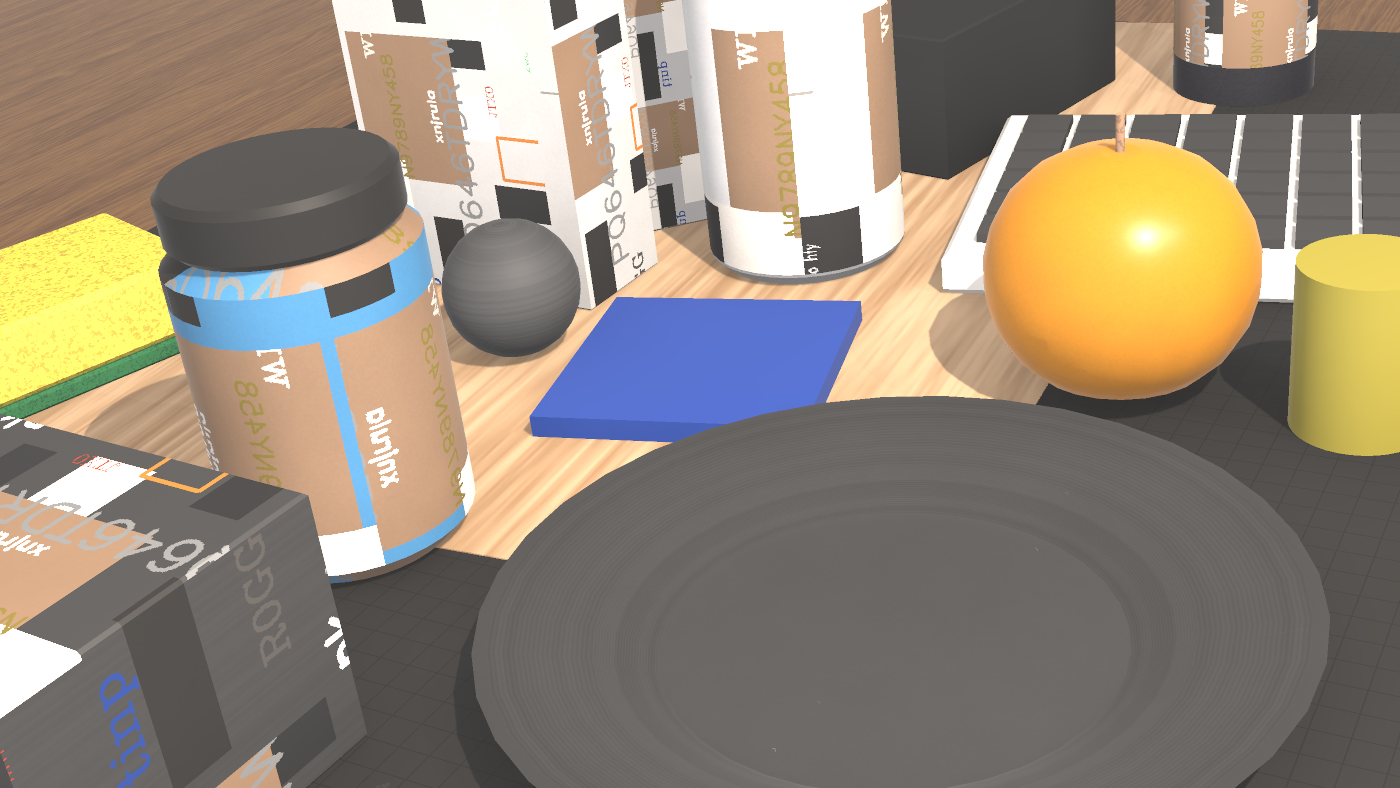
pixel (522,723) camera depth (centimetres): 36.1
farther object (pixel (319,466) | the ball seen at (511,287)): ball seen at (511,287)
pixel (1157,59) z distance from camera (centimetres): 73.8
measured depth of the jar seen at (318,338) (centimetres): 40.8
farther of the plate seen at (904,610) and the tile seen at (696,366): tile
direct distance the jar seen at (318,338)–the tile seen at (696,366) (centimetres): 13.9
